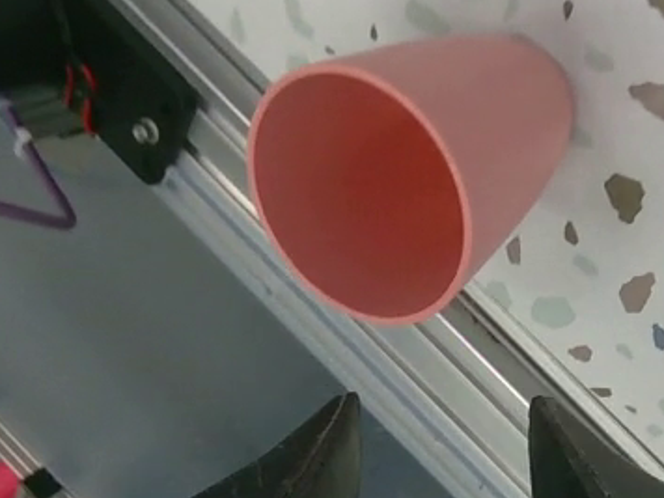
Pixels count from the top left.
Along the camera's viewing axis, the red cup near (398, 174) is 26.4 cm out.
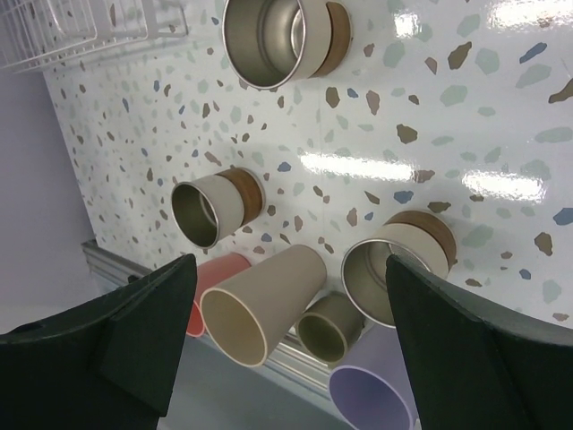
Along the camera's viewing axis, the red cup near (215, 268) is 45.0 cm out.
